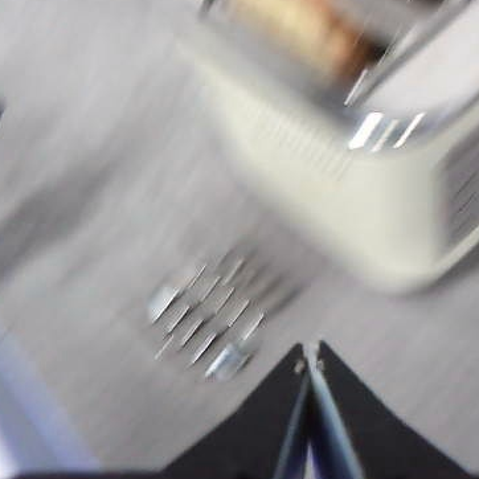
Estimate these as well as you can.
Prompt: Say the move that gets the fingers lined up with the bread at column 286, row 0. I need it in centimeters. Tell me briefly.
Response: Move the gripper 1.6 centimeters left and 7.8 centimeters up.

Prompt: Say the move that gets the fingers lined up with the toaster at column 375, row 98. I need it in centimeters. Tell me briefly.
Response: Move the gripper 3.6 centimeters right and 2.5 centimeters up.

Prompt: Is the target, the rack at column 209, row 311, left or right of where the fingers are? Tell me briefly.
Response: My answer: left.

Prompt: How much more must the gripper move forward for its fingers to be level with the toaster at column 375, row 98 (centimeters)? Tell me briefly.
Response: Around 24.5 centimeters to go.

Prompt: Along the approach direction, how far must the gripper still advance to reach the rack at column 209, row 311 (centimeters)? Tell me briefly.
Response: About 34.6 centimeters.

